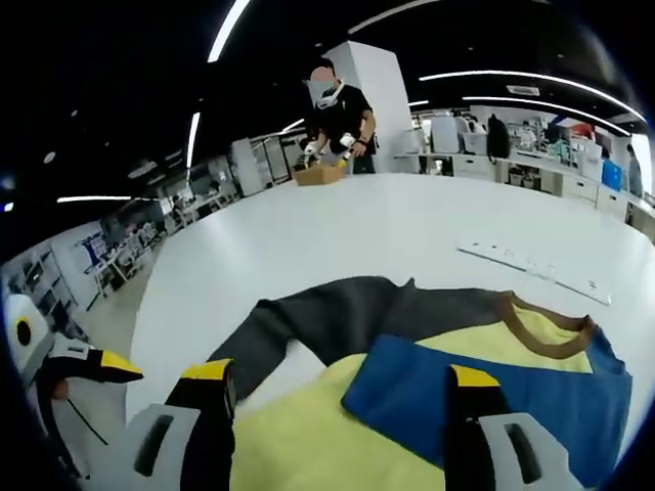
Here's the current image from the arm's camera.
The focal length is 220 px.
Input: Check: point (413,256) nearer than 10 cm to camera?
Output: No
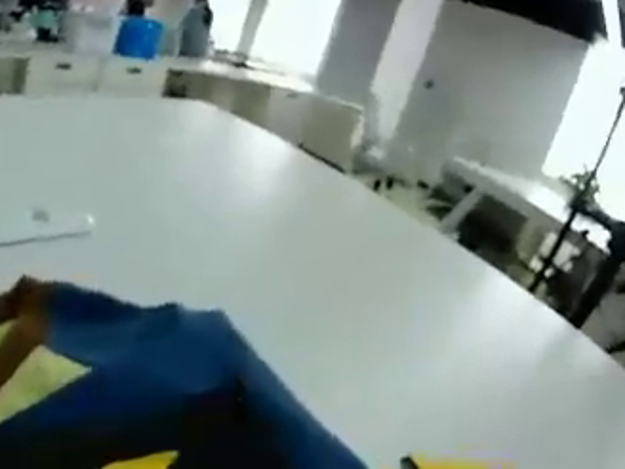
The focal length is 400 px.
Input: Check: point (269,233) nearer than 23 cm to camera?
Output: No
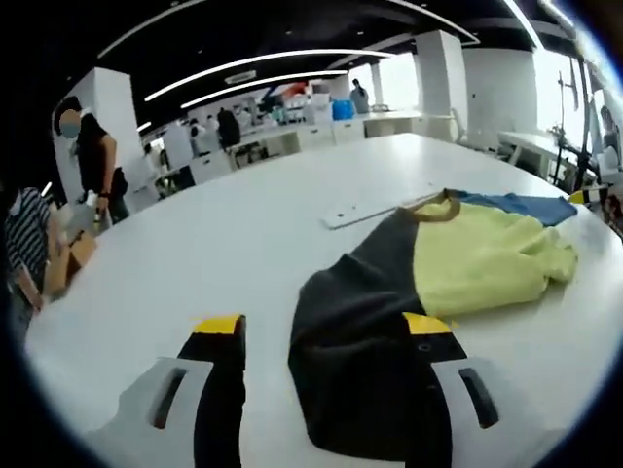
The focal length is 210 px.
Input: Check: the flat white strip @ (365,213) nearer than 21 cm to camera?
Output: No
